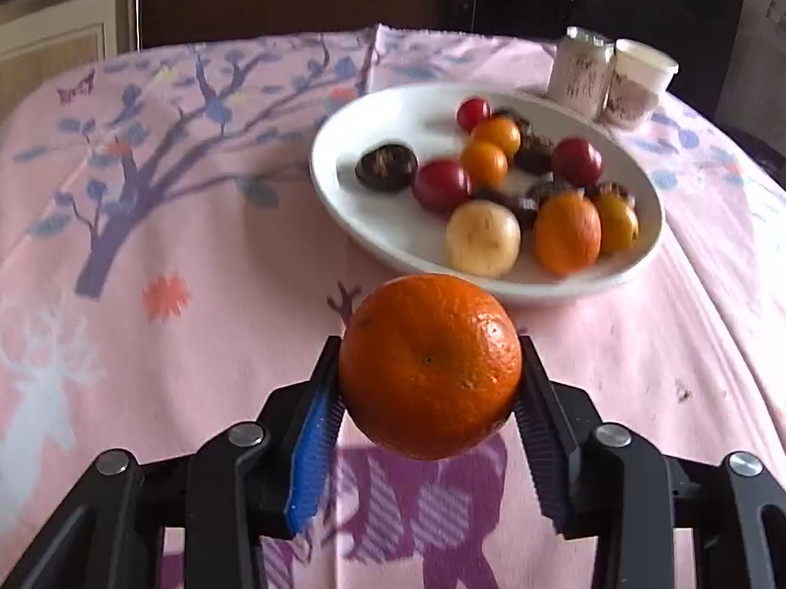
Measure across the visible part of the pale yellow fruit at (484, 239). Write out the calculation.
Actual span ~ 4.2 cm
Endpoints: (445, 239), (520, 239)
Apparent span = 520 - 445 = 75 px
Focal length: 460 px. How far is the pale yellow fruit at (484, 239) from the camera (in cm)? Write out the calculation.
Distance from the camera = focal length * actual span / apparent span = 460 * 4.2 / 75 = 25.8 cm
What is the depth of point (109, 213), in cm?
28.2
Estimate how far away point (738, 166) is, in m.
0.42
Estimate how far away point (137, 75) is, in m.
0.45
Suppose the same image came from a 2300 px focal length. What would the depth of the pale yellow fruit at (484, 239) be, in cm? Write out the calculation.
Distance from the camera = focal length * actual span / apparent span = 2300 * 4.2 / 75 = 128.8 cm
